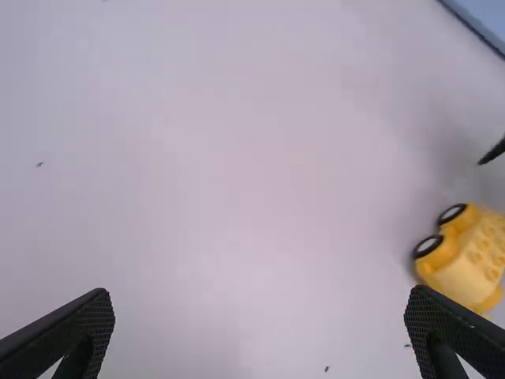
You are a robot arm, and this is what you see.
| distance from camera to the car at <469, 256> | 22.4 centimeters. |
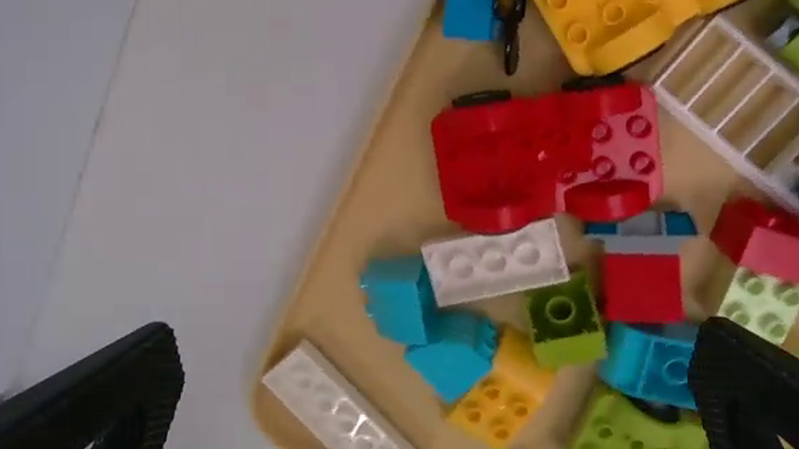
| distance from camera to the thin black propeller at <515, 7> | 22.7 centimeters. |
